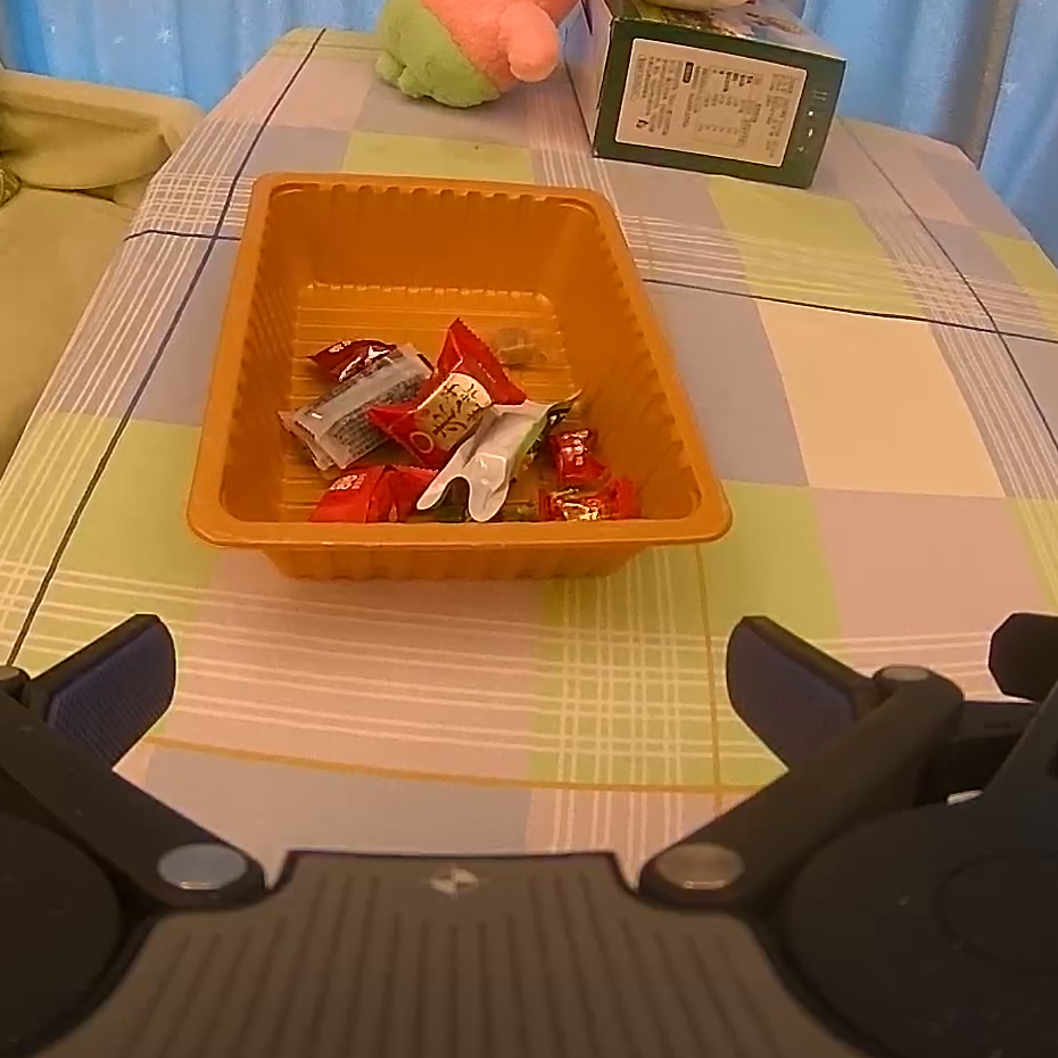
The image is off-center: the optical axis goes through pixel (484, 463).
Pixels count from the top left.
- Along the camera axes (x right, y down, z forward), how far is the pink-green plush from the camera in each direction? Give signed values in millimetres.
= (15, -334, 667)
